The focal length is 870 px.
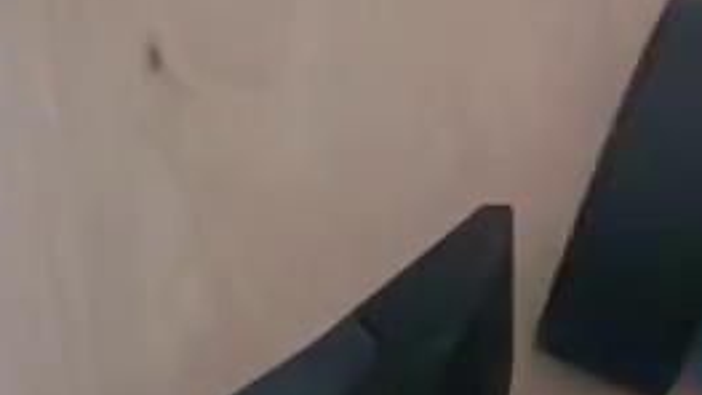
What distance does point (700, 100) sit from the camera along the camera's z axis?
11.2 cm

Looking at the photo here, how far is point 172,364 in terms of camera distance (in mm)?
145

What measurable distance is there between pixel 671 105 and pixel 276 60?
0.065 metres

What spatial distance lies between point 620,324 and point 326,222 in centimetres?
4.9

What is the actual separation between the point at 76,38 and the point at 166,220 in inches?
1.40

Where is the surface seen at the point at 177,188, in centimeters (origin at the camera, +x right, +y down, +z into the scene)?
(-2.7, -0.2, 14.8)

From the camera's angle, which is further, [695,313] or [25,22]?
[25,22]

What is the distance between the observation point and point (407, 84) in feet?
0.457

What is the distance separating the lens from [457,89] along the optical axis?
137 millimetres

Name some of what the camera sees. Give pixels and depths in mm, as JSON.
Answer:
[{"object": "small black block", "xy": [665, 182], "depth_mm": 112}]

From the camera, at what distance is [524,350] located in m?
0.130

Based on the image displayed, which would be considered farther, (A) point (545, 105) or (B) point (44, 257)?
(B) point (44, 257)

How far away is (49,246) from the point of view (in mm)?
153

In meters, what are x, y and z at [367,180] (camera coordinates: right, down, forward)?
(0.003, -0.003, 0.140)

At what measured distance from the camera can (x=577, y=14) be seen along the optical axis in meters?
0.132

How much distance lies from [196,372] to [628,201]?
0.072m

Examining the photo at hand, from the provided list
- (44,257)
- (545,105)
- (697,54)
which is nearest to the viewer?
(697,54)

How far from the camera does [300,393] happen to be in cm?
6.5
